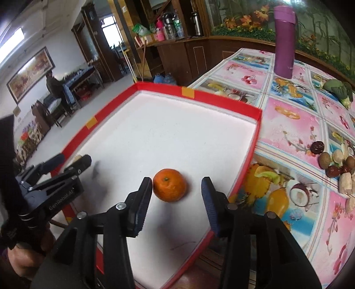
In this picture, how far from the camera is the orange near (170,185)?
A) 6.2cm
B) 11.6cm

B) 11.6cm

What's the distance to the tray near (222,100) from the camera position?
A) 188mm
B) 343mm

A) 188mm

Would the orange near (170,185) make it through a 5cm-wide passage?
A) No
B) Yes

B) Yes

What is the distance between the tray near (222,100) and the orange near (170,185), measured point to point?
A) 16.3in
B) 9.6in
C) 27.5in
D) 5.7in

D) 5.7in

